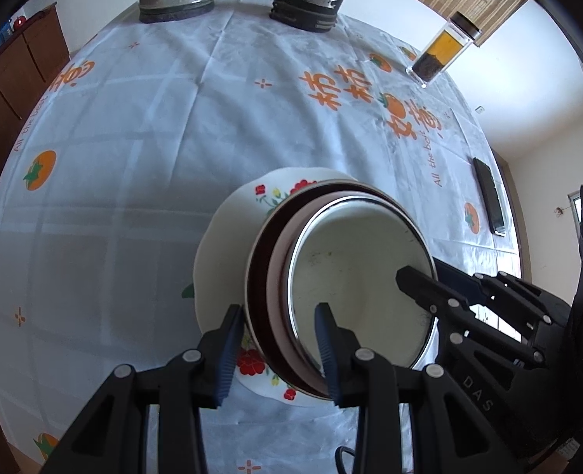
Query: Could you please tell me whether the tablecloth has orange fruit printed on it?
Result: Yes, the tablecloth has orange fruit printed on it.
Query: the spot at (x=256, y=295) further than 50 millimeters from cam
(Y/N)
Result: Y.
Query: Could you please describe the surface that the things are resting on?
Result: They are resting on a table covered with a pale, printed cloth.
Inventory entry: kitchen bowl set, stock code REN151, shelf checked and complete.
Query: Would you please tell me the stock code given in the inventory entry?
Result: The stock code given is REN151.
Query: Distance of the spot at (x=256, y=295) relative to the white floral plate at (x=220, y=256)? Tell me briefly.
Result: Roughly 50 millimeters in a straight line.
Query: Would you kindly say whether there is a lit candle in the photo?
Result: No, there is no lit candle in the photo.
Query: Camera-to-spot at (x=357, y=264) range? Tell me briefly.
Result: Around 167 millimeters.
